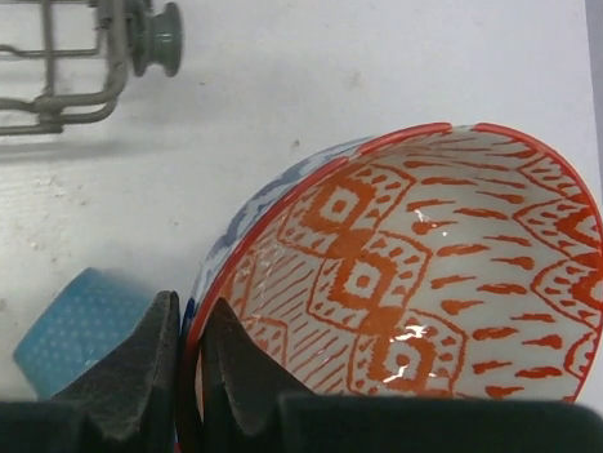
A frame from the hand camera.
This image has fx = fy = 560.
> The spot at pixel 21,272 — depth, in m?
~0.265 meters
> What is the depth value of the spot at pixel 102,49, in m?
~0.282 meters
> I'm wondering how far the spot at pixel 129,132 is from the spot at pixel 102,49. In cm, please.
~4.5 centimeters
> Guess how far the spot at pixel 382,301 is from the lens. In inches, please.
~7.2 inches
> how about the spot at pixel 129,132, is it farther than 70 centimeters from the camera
no
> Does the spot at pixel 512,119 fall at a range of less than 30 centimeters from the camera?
no
